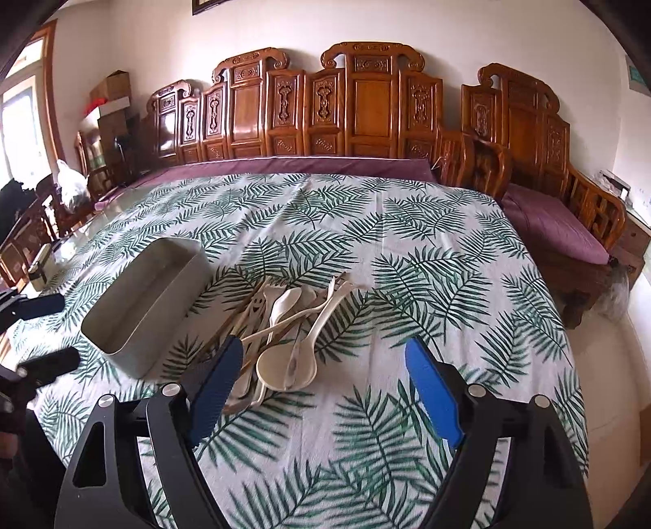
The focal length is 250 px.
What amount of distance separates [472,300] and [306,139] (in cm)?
119.7

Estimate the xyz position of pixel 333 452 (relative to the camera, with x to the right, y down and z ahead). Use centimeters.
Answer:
(0.8, 15.2, 17.6)

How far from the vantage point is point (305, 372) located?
0.737ft

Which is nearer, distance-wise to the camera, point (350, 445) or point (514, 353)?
point (350, 445)

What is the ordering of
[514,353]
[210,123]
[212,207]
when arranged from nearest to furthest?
[514,353]
[212,207]
[210,123]

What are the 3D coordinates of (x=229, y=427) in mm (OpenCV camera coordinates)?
(-89, 143, 192)

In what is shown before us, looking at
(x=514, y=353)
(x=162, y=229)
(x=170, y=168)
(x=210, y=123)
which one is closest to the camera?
(x=514, y=353)

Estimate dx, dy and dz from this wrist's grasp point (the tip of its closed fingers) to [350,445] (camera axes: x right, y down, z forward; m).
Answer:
(0.022, 0.111, 0.050)

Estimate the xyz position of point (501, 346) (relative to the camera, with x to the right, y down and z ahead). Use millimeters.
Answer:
(210, 84, 235)

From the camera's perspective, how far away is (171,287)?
0.860ft

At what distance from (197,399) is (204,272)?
298mm

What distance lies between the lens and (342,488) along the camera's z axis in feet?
0.489

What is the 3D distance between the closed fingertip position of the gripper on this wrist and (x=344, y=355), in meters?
0.132

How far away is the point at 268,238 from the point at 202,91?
1525 millimetres

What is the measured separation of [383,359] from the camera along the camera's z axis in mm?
243

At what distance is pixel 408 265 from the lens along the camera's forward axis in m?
0.352

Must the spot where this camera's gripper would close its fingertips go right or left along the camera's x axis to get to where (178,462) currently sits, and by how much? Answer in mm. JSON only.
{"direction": "left", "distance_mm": 37}

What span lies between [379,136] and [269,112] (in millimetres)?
619

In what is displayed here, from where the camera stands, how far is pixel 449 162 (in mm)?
772

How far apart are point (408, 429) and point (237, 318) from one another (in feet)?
0.748

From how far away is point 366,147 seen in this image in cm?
113.2

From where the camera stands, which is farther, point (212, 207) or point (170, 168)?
point (170, 168)

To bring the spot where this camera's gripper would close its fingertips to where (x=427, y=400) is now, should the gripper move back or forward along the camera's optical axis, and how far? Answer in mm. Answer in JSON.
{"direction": "back", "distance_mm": 43}

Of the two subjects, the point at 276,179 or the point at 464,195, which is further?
the point at 276,179

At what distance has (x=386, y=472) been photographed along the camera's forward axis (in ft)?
0.514

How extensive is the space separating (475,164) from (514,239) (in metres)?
0.303

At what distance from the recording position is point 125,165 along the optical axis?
1278 millimetres
